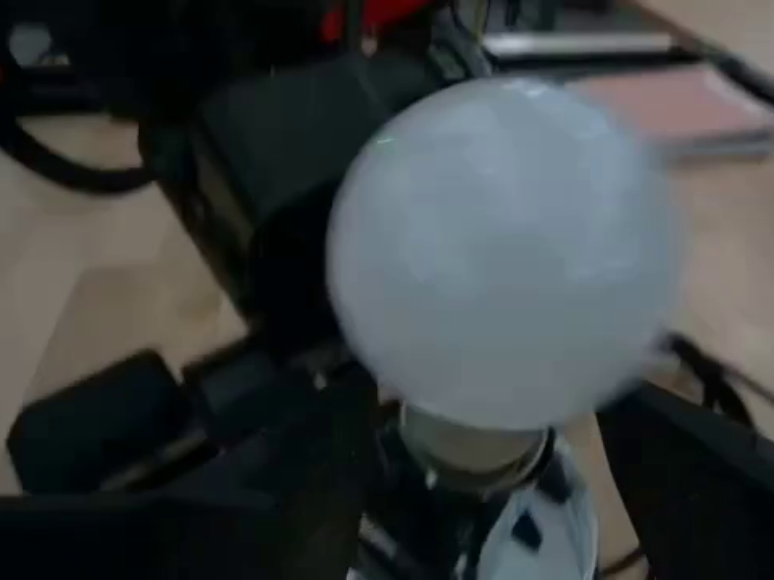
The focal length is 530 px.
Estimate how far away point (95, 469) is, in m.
0.13
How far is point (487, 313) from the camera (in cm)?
7.6
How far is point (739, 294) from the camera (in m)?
0.33
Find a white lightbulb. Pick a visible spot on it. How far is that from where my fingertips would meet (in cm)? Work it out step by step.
Where the fingertips would meet: pixel (489, 383), depth ≈ 10.9 cm
White lightbulb: pixel (505, 256), depth ≈ 7.4 cm
Forward = object depth − fingertip depth = 7.4 − 10.9 = -3.5 cm
Right of the fingertips ≈ -0.1 cm
Down from the fingertips ≈ -2.4 cm
Straight-line distance = √(forward² + right² + down²) = √((-3.5)² + (-0.1)² + (-2.4)²) = 4.2 cm
